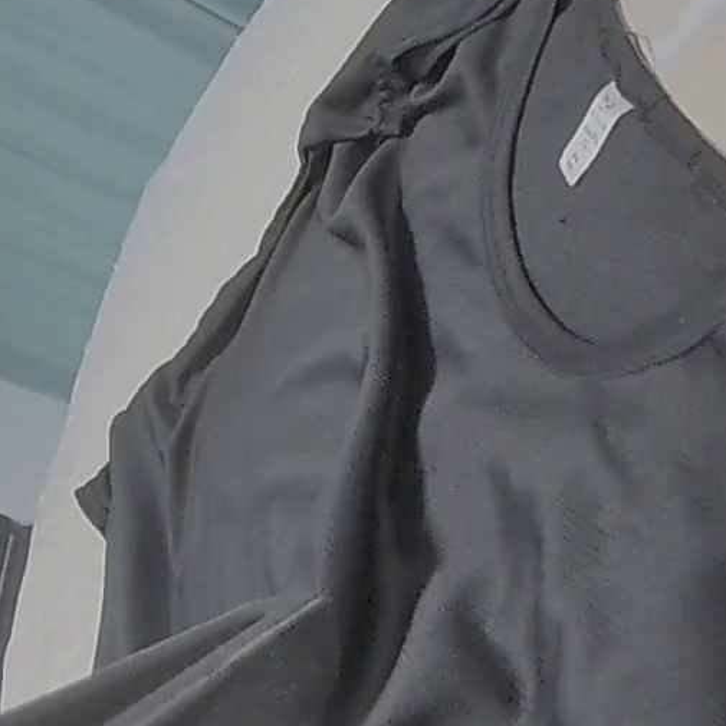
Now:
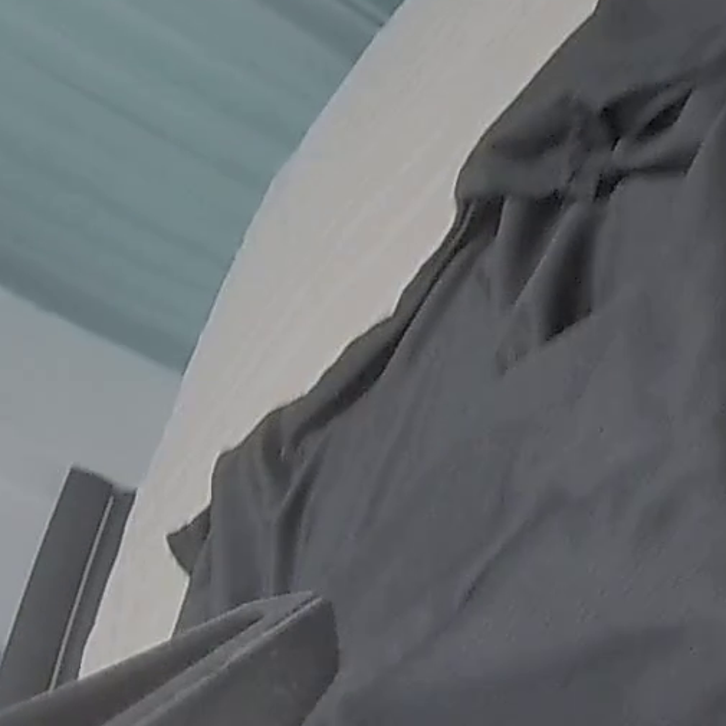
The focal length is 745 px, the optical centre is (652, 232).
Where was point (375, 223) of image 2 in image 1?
[240, 199]
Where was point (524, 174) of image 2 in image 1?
[346, 122]
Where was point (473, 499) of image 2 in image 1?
[317, 367]
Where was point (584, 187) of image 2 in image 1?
[392, 126]
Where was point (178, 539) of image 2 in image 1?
[85, 496]
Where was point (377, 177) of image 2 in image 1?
[240, 162]
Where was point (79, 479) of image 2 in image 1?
out of view
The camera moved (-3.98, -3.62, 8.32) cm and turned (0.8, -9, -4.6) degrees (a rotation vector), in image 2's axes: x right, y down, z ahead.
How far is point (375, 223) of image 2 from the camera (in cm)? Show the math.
In image 1: (240, 199)
Lens distortion: too large to triangulate
Estimated depth ≈ 53.3 cm
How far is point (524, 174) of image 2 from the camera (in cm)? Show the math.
In image 1: (346, 122)
Lens distortion: too large to triangulate
Estimated depth ≈ 28.4 cm
